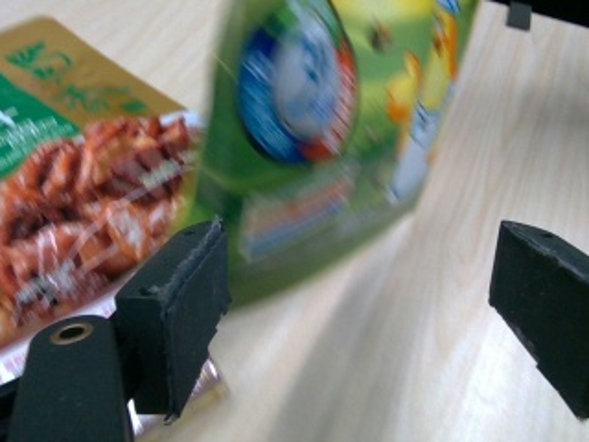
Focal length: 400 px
> Camera distance of the spot at (127, 345) in centimetres? Just the number.
6.9
> Answer this for the image: the spot at (348, 98) closer to the camera than the spot at (433, 282)? Return a boolean.
true
> how far away is the spot at (70, 161) from the camera in this shot
Use centimetres. Just the number.
23.1
> Find which of the spot at (225, 124) and the spot at (120, 277) lies farther from the camera.
spot at (120, 277)
> Based on this photo, what's the distance between the spot at (127, 345) and the spot at (348, 98) in centimetres? Just the number.
9.8
> Distance of the spot at (70, 161) relative to the spot at (21, 227) in centimetres? Just the number.
4.7
> Estimate the camera's range to the spot at (21, 227). Use centimetres. Just the number.
20.2
> Let me check the distance from the spot at (433, 282) to the spot at (120, 277). Use centimetres. Just the number.
15.1
